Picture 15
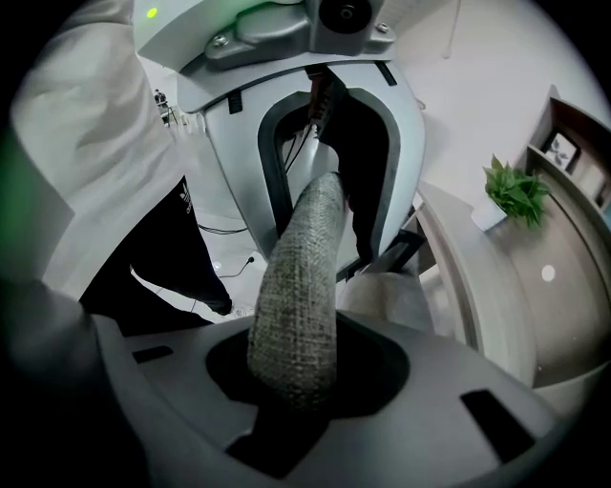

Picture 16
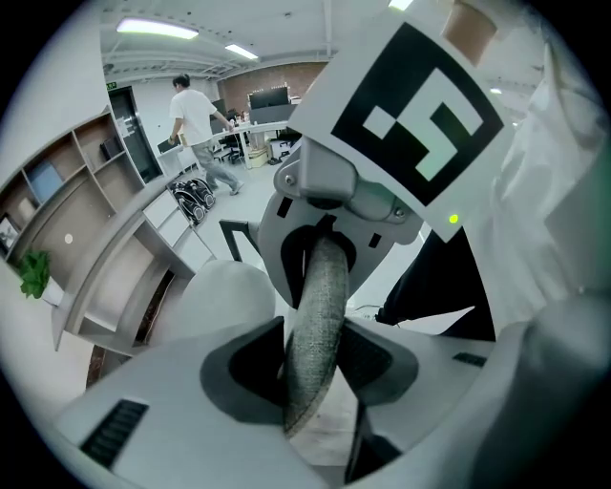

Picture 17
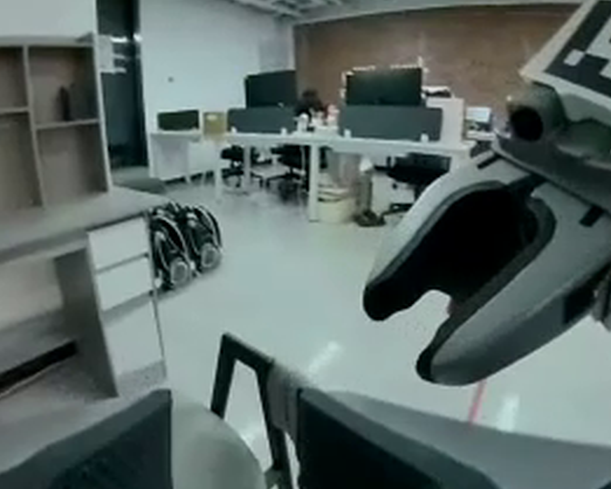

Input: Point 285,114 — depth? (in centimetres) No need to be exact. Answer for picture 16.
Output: 162 cm
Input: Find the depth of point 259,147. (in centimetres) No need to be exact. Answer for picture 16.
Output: 219 cm
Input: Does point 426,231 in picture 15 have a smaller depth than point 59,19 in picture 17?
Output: Yes
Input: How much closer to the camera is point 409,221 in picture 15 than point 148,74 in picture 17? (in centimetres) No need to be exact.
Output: 304 cm
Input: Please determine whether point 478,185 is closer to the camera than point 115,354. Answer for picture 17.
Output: Yes
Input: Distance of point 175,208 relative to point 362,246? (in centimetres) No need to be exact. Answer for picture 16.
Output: 96 cm
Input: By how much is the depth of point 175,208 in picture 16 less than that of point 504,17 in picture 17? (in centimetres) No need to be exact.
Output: 304 cm
